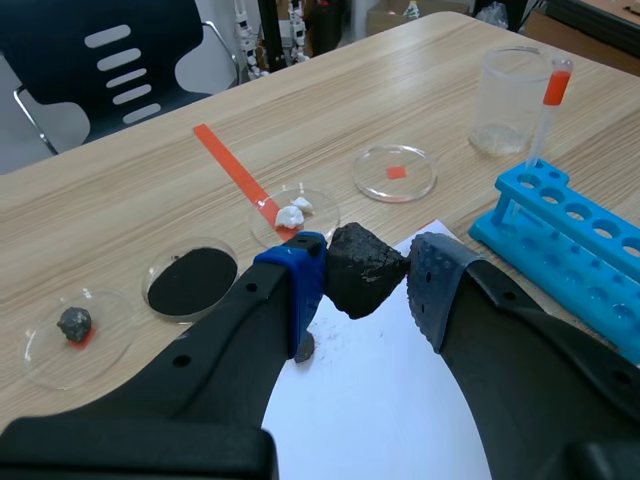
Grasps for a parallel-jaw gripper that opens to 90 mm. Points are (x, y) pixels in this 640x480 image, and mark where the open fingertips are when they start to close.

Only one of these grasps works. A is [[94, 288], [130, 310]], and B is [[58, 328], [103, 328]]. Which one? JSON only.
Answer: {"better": "B", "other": "misses"}

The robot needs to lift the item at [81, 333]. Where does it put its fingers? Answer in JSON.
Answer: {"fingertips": [[55, 334], [105, 322]]}

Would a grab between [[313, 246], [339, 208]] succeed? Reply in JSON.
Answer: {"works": false, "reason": "misses"}

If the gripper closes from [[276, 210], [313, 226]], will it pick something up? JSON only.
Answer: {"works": true}

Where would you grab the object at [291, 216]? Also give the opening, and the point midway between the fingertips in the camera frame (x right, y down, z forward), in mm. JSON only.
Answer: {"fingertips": [[261, 238], [326, 197]], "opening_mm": 83, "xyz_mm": [-29, -31, 399]}

